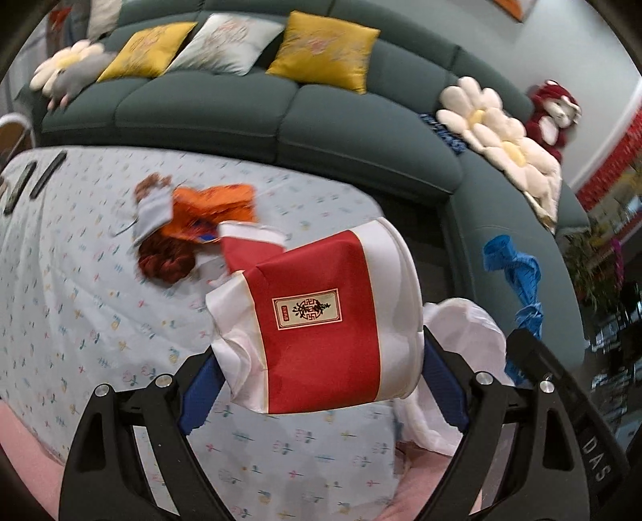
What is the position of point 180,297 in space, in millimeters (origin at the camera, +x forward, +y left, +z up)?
(282, 184, -48)

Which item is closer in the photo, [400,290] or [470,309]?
[400,290]

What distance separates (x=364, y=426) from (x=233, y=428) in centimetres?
15.7

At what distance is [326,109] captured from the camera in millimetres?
764

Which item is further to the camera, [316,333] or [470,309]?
[470,309]

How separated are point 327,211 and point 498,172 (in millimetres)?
1032

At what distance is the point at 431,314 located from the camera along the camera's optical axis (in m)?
0.33

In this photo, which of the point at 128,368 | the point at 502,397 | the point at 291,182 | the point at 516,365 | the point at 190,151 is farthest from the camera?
the point at 190,151

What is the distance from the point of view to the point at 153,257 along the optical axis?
10.61 inches

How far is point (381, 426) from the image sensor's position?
258mm

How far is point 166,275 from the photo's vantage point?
0.884 feet

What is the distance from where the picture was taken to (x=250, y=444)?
21.4 cm

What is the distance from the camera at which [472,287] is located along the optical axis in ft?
2.11

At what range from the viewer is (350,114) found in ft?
2.55

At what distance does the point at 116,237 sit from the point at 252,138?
59.3 cm

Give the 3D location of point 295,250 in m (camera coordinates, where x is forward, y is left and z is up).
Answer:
(0.101, 0.011, 0.004)

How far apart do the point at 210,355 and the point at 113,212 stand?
0.40 m

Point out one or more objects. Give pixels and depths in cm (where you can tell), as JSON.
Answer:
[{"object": "red plush toy", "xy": [552, 114]}, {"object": "pale floral cloth", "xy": [80, 300]}, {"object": "orange wrapper", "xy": [217, 210], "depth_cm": 32.1}]
